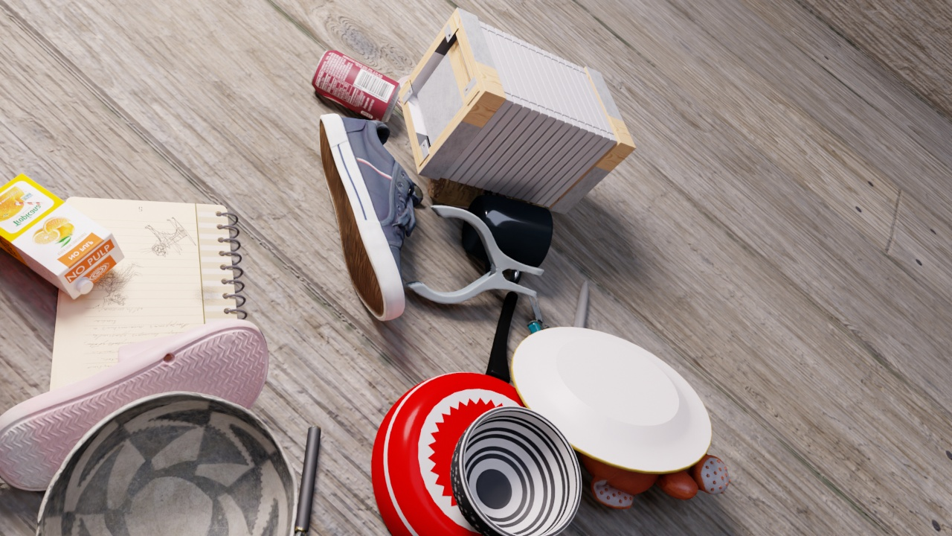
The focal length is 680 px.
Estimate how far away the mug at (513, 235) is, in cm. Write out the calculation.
Edges: (461, 230), (553, 230)
Real span across the view ~ 11.8 cm
Span in the image = 553 - 461 = 92 px
Distance from the camera = focal length * real span / span in the image = 680 * 11.8 / 92 = 87.2 cm
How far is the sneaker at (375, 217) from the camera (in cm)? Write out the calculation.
Edges: (349, 118), (397, 317)
Real span across the view ~ 24.4 cm
Span in the image = sqrt((397 - 349)**2 + (317 - 118)**2) = 205 px
Distance from the camera = focal length * real span / span in the image = 680 * 24.4 / 205 = 80.9 cm
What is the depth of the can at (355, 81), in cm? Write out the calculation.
Edges: (316, 67), (394, 107)
Real span across the view ~ 12.0 cm
Span in the image = sqrt((394 - 316)**2 + (107 - 67)**2) = 88 px
Distance from the camera = focal length * real span / span in the image = 680 * 12.0 / 88 = 92.7 cm
